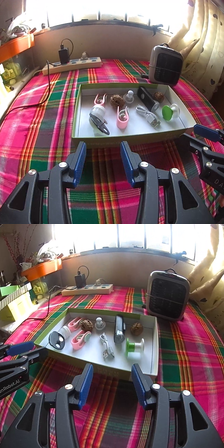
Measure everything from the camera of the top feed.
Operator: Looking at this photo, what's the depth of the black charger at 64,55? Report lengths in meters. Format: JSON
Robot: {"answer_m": 0.354}
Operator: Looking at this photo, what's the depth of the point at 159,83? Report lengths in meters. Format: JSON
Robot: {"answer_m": 0.326}
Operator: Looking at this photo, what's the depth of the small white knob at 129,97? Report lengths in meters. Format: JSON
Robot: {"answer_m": 0.234}
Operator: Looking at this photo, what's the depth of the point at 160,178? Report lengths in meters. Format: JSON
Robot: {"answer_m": 0.063}
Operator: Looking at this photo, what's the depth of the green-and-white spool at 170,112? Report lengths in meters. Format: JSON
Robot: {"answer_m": 0.198}
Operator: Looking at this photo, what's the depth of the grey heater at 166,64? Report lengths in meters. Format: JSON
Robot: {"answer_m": 0.279}
